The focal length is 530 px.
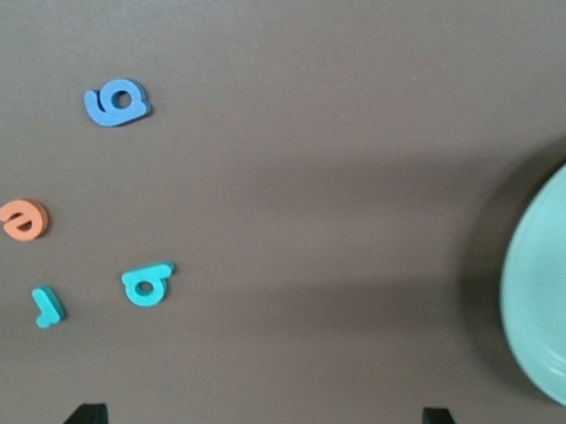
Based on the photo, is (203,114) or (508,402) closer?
(203,114)

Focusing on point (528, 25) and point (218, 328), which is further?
point (218, 328)

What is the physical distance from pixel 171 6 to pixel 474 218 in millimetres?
219

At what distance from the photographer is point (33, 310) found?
13.82 inches

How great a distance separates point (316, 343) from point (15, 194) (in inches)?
8.30

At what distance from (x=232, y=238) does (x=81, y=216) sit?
0.307ft

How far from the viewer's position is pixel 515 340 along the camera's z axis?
32.7 cm

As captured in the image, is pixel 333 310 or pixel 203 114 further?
pixel 333 310

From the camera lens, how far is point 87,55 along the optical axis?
311 millimetres

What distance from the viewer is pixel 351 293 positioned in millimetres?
343

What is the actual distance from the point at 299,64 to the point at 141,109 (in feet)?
0.310

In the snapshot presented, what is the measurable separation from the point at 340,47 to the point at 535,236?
163mm

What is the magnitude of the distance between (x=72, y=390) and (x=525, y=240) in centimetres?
31.2

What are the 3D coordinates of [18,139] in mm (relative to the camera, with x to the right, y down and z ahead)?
(-157, -43, 323)

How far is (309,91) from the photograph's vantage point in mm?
313

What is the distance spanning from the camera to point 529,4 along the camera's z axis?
29.8 centimetres

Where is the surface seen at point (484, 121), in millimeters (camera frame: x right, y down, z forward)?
(120, -54, 314)

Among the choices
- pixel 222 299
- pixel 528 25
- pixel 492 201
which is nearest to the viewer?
pixel 528 25

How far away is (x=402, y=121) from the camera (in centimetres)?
31.6

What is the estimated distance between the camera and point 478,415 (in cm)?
36.3

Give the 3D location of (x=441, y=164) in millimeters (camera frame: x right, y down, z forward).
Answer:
(96, -29, 321)

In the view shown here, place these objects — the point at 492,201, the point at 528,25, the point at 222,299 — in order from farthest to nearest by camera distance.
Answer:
1. the point at 222,299
2. the point at 492,201
3. the point at 528,25

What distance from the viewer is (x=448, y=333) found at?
0.348 m
